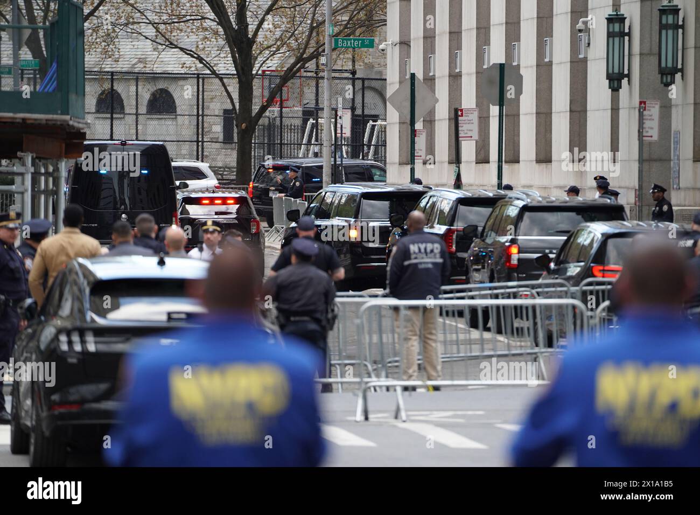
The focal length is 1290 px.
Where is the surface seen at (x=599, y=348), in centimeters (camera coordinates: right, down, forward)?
(67, 25, 347)

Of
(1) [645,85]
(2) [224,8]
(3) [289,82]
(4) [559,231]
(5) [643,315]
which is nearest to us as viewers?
(5) [643,315]

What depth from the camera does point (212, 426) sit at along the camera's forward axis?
350 cm

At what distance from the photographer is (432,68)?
148 ft

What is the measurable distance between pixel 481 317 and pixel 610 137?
21.2 metres

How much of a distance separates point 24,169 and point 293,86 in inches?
1810

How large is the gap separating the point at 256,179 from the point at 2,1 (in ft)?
81.5

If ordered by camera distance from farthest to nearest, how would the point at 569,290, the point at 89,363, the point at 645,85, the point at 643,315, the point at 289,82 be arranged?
1. the point at 289,82
2. the point at 645,85
3. the point at 569,290
4. the point at 89,363
5. the point at 643,315

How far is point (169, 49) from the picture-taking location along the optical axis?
68.6 metres

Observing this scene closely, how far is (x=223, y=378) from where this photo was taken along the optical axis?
351cm

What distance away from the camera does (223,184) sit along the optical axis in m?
47.9

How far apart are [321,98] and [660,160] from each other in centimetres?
3602

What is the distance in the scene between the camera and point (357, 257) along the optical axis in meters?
20.4

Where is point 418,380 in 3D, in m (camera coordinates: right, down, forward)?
(0.63, 1.12, 11.80)

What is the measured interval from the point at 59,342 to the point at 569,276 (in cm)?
803

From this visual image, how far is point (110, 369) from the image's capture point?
24.9ft

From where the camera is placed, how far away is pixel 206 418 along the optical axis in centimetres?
349

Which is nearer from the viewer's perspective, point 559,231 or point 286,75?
point 559,231

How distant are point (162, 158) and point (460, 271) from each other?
5168mm

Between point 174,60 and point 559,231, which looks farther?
point 174,60

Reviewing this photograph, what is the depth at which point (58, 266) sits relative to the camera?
1107 centimetres

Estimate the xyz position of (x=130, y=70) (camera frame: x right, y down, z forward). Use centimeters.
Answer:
(-1136, -968, 6675)
